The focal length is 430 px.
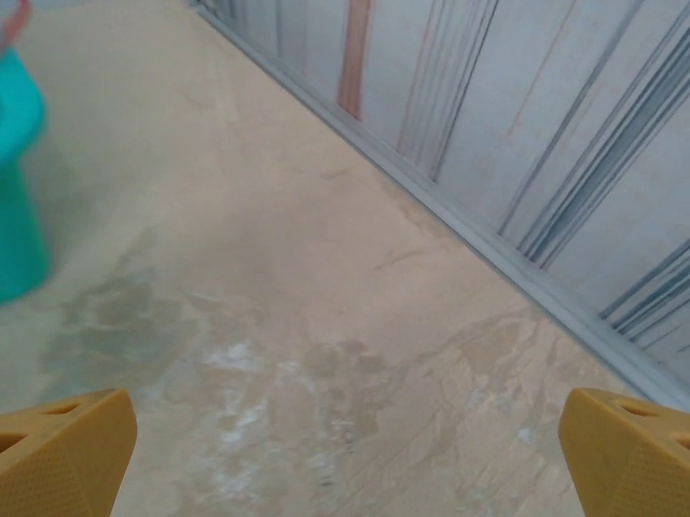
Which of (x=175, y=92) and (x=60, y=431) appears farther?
(x=175, y=92)

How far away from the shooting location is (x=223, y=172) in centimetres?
28.7

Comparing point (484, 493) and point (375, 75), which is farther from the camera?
point (375, 75)

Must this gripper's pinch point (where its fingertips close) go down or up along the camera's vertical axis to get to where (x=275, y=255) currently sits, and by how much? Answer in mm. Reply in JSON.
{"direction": "up", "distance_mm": 34}

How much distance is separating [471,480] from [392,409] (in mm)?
45

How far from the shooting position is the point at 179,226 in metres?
0.26

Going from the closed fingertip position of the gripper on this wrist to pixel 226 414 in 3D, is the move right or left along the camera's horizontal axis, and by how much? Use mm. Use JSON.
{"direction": "left", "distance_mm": 54}

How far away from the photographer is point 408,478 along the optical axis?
18.5cm

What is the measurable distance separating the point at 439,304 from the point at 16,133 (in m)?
0.20

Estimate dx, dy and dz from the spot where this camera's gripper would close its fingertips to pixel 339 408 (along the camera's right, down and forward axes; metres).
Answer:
(-0.002, 0.038, 0.107)

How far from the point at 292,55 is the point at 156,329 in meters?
0.34

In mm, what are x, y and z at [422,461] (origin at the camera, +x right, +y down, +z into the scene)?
(36, 93, 190)

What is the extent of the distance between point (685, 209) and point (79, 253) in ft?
1.09

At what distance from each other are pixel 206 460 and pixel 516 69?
27.8 cm

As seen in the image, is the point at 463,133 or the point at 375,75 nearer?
the point at 463,133

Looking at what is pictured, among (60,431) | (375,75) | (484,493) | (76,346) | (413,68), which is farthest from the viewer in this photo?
(375,75)

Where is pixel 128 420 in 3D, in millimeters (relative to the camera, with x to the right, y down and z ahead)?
(-47, 36, 93)

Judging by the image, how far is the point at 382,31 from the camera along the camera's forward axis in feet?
1.11

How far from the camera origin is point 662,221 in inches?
9.38

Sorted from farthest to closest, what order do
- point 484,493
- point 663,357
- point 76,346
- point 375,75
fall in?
point 375,75 > point 663,357 > point 76,346 > point 484,493

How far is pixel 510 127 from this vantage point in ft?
0.94

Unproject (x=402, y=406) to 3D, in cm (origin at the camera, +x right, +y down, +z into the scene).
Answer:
(2.9, 7.3, 20.4)

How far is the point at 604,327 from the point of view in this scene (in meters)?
0.29

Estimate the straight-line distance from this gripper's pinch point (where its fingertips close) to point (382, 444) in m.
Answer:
0.11

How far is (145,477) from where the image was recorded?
175 mm

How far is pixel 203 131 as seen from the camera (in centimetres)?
31.0

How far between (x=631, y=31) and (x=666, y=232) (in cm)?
11.0
